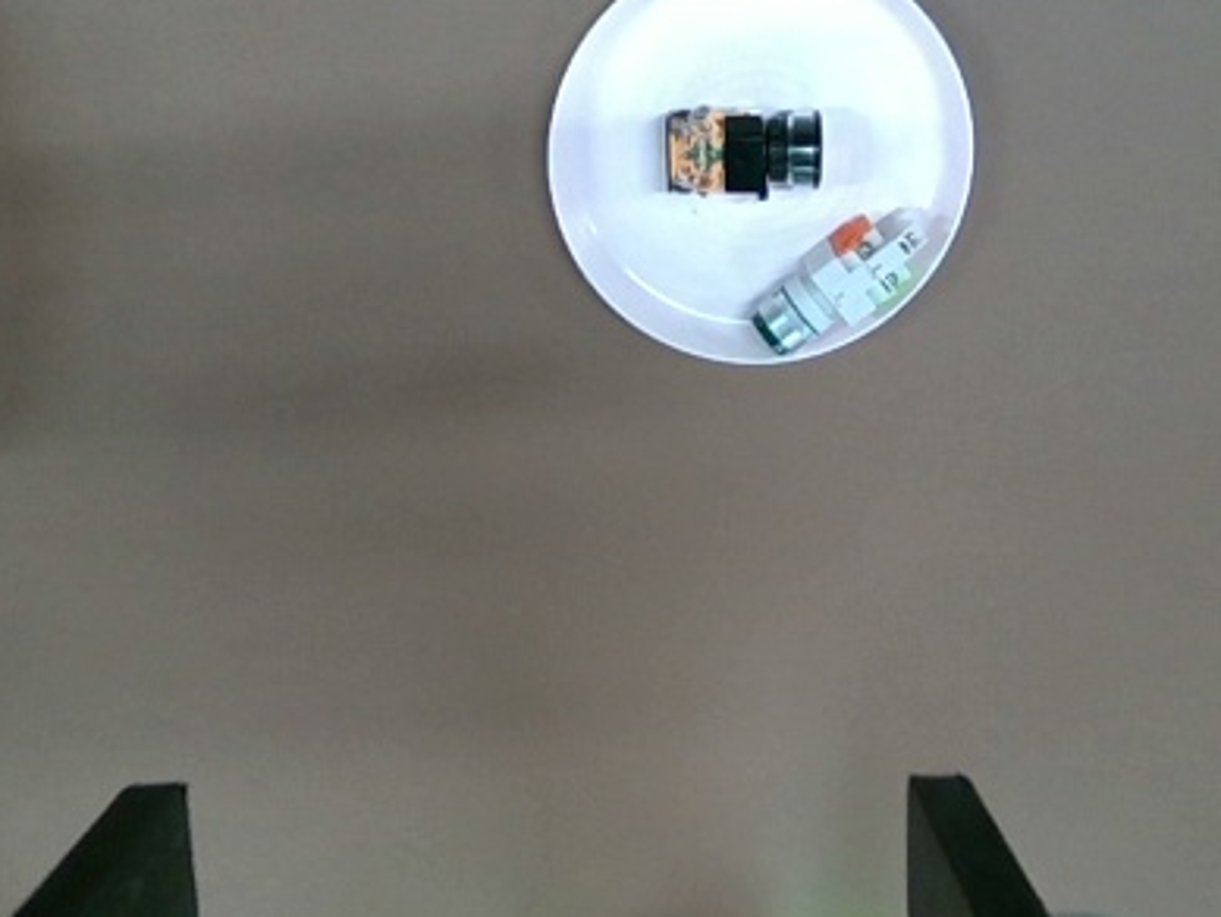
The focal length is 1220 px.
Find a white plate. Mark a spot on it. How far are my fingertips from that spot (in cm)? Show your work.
Where the fingertips would meet: pixel (548, 802), depth ≈ 16.4 cm
White plate: pixel (764, 26), depth ≈ 52.1 cm
Forward = object depth − fingertip depth = 52.1 − 16.4 = 35.7 cm
Right of the fingertips ≈ 6.9 cm
Down from the fingertips ≈ -20.3 cm
Straight-line distance = √(forward² + right² + down²) = √(35.7² + 6.9² + (-20.3)²) = 41.6 cm
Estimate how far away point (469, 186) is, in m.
0.554
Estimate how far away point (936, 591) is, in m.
0.610
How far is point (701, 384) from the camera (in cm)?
58.0
